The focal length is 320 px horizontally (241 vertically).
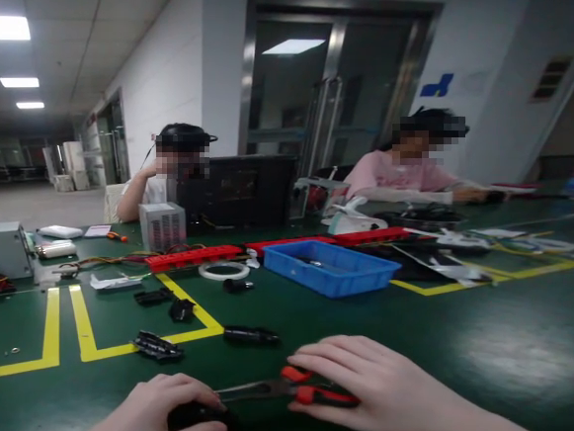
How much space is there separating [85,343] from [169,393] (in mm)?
192

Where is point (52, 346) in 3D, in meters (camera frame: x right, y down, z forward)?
(-0.287, 0.221, 0.309)

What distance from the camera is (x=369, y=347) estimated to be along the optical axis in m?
0.308

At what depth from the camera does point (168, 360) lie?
324 mm

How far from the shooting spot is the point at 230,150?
3.199 m

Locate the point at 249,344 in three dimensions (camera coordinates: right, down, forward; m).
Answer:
(-0.036, 0.211, 0.385)

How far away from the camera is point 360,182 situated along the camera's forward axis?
1.851 metres

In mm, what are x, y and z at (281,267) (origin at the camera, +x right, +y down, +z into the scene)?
(-7, 132, 656)

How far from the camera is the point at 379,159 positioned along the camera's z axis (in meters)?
1.997

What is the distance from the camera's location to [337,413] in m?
0.271

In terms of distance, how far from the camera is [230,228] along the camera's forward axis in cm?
103.5

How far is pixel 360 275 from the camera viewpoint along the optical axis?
59.8 cm

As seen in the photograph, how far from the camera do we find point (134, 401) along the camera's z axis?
0.208 m
